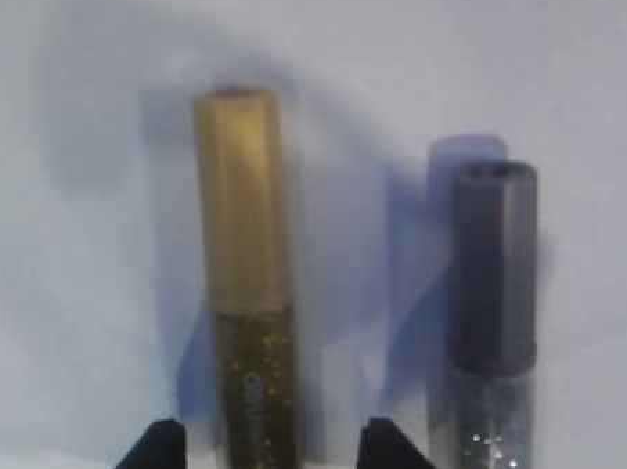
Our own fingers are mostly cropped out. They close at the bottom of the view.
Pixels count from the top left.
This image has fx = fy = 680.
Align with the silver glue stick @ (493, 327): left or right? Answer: Right.
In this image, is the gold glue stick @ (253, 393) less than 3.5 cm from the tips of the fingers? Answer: Yes.
